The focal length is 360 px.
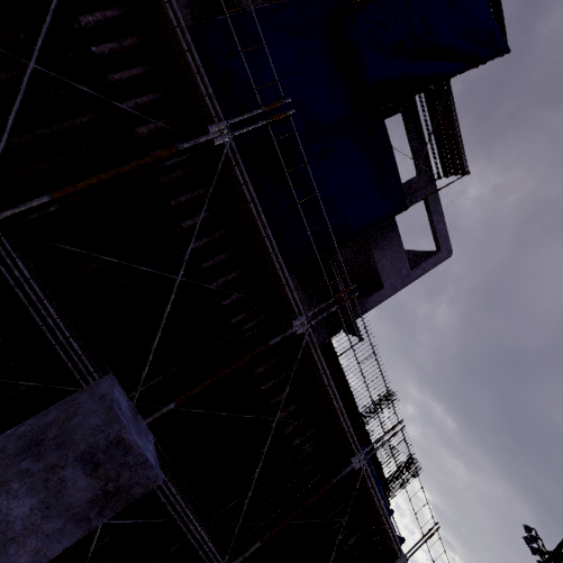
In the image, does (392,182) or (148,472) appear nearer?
(148,472)

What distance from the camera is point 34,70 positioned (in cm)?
643

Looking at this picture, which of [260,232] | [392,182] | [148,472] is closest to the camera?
[148,472]

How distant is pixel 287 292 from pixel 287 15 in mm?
9716

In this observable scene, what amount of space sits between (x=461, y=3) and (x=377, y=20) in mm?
4511

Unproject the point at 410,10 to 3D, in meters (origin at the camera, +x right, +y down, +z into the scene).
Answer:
(4.67, -9.76, 13.55)

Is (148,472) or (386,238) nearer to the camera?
(148,472)

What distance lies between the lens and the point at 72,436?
1.96 meters

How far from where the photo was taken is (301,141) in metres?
12.5

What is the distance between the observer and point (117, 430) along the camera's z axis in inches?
81.0

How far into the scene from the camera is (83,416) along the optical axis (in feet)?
6.84

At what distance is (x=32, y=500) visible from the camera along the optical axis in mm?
1896

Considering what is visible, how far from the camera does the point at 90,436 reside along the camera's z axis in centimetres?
200

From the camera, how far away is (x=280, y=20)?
11.7 meters

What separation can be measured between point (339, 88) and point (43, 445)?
13.8 metres

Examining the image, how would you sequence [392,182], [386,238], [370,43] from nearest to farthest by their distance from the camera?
[370,43]
[392,182]
[386,238]

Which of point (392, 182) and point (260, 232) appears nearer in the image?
point (260, 232)

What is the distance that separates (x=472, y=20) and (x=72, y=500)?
64.3ft

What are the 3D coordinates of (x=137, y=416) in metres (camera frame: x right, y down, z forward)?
(-1.07, 1.01, 2.61)

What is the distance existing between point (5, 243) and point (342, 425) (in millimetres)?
7983

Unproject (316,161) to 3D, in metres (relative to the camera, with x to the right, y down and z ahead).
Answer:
(1.20, -4.16, 12.80)

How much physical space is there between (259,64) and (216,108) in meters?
6.39

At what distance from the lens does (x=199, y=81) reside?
242 inches
